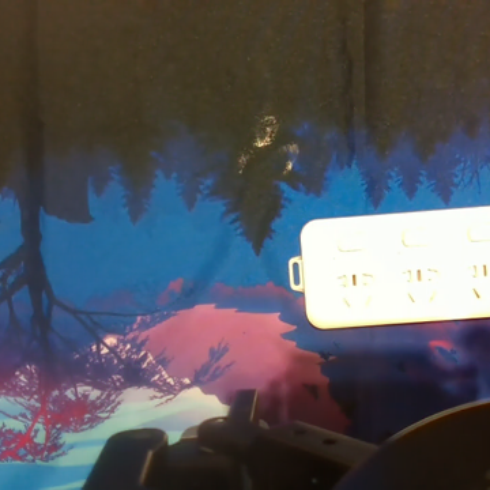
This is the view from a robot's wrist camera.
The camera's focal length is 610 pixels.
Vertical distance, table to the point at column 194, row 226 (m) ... 0.00
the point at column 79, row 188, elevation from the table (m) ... 0.00
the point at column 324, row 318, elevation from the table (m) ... 0.03
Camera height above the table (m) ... 0.43
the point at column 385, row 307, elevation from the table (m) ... 0.03
